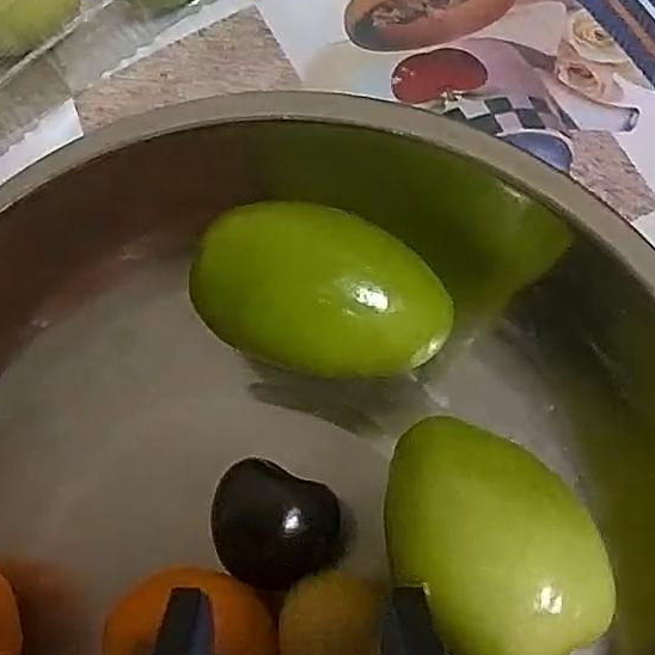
[request] Pulling the big steel bowl seen at <44, 406> toward the side edge of the photo it's closest to: left or right?
[reply] left
[request] Which vertical edge of the frame is the closest one to the big steel bowl seen at <44, 406>, right or left?
[reply] left
